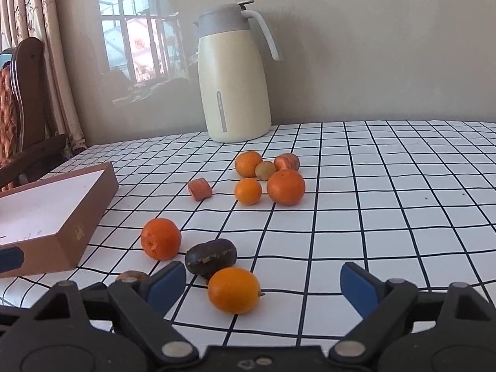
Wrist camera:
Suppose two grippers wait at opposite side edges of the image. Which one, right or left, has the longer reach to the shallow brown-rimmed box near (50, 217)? right
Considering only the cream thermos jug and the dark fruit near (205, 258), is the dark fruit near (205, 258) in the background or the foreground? the foreground
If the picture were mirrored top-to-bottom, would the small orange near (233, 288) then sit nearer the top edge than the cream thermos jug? yes
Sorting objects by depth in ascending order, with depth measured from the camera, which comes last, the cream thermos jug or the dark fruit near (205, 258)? the cream thermos jug
